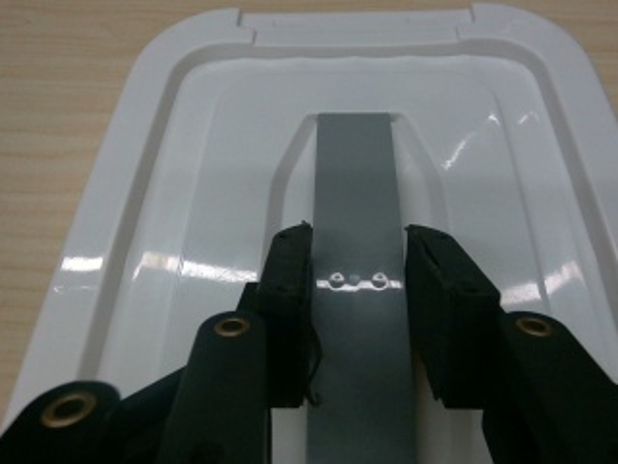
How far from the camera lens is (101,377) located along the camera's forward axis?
0.14 metres

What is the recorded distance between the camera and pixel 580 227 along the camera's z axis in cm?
13.5

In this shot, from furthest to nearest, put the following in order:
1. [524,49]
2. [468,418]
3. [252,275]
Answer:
1. [524,49]
2. [252,275]
3. [468,418]

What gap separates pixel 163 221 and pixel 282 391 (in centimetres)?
9.9

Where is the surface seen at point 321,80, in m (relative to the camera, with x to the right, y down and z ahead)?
(0.006, -0.064, 0.178)

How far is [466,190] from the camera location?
15.1 centimetres

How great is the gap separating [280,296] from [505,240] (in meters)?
0.10

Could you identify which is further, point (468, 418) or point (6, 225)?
point (6, 225)

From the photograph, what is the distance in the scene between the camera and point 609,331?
0.403ft

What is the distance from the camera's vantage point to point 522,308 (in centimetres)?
13.1

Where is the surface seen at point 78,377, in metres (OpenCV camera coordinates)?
(-0.073, 0.046, 0.135)

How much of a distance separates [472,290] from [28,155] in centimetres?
18.4

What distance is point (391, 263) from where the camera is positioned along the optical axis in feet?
0.36

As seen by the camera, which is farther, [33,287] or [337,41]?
[337,41]

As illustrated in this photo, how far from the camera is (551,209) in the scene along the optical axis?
5.62 inches

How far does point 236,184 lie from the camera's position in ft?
0.53

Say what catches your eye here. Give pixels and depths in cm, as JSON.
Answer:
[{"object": "white lid", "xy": [155, 211], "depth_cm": 16.1}, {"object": "grey handle strip", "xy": [354, 194], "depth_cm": 12.9}]

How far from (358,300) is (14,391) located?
0.12 m
